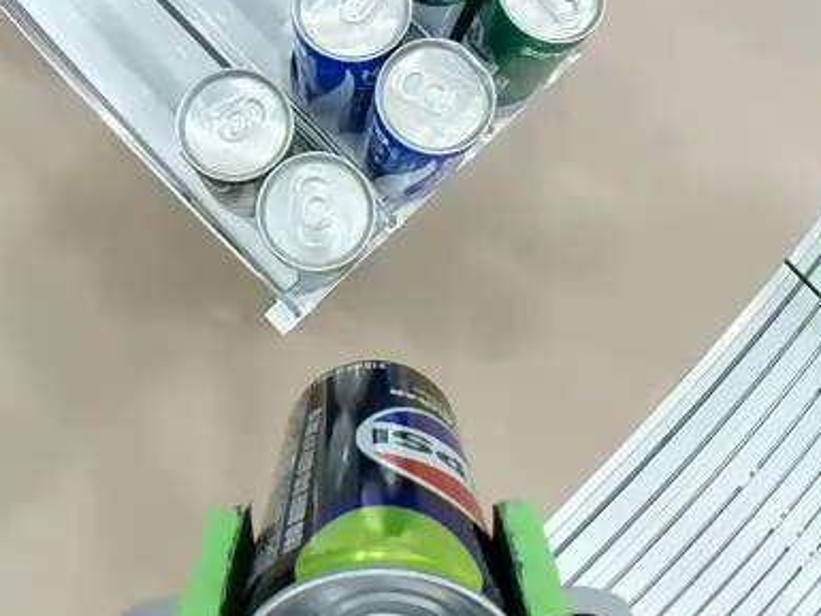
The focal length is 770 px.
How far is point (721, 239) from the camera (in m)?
0.48
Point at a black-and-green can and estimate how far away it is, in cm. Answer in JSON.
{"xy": [546, 5], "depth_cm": 32.2}
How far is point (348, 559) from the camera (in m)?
0.11
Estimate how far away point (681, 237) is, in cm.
47.6
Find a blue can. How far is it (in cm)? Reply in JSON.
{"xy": [352, 9], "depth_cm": 31.6}
